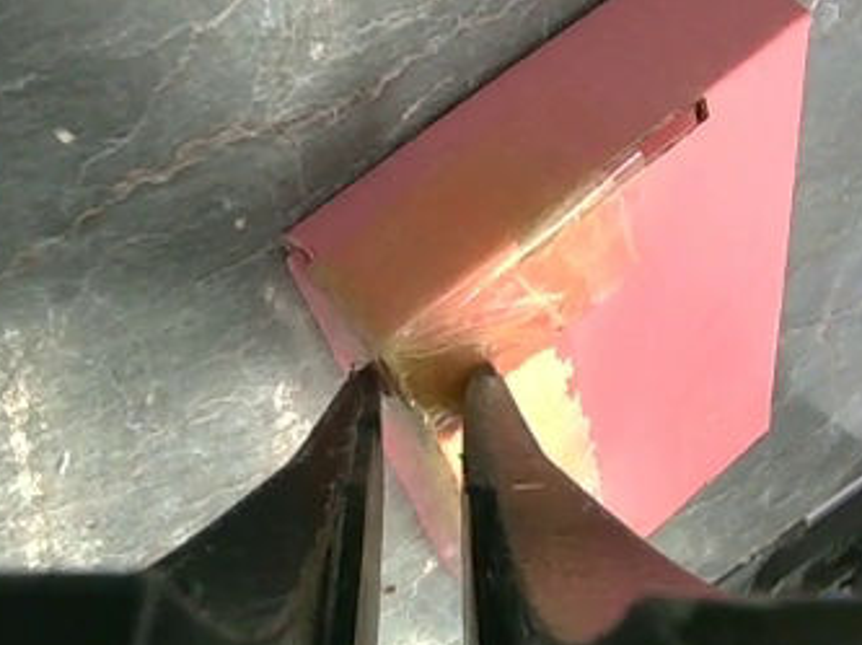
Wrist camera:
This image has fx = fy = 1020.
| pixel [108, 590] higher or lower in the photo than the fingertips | lower |
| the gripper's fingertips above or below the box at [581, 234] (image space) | below |
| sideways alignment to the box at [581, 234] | right by 2cm |
